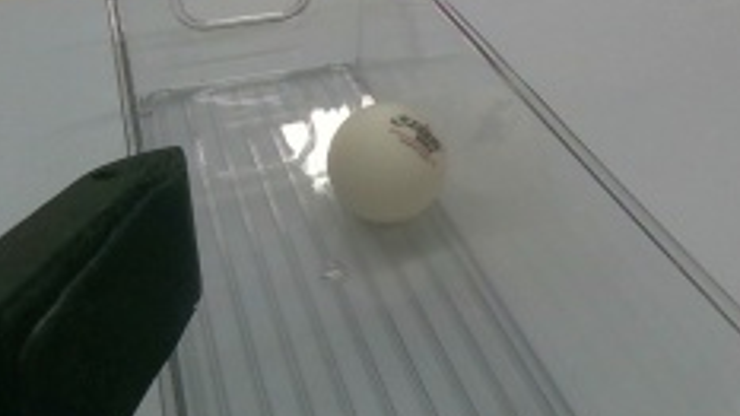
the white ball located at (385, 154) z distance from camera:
9 in
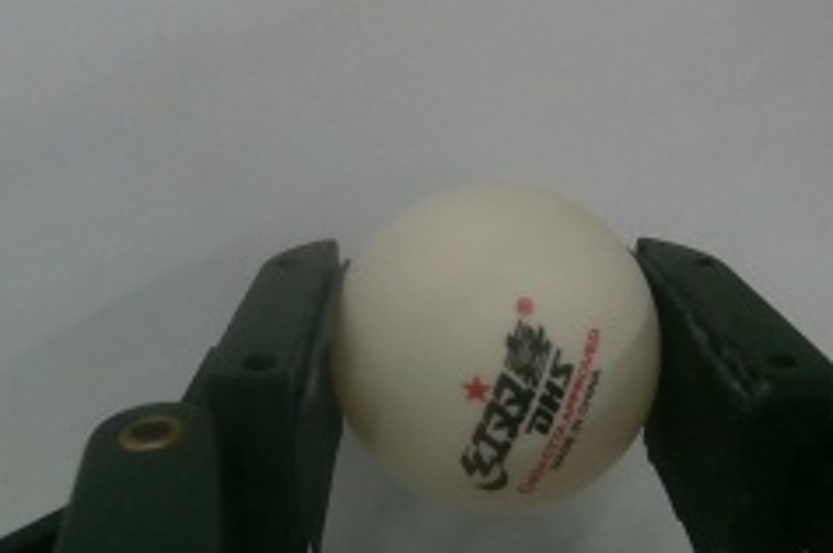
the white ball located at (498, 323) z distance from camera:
3 in
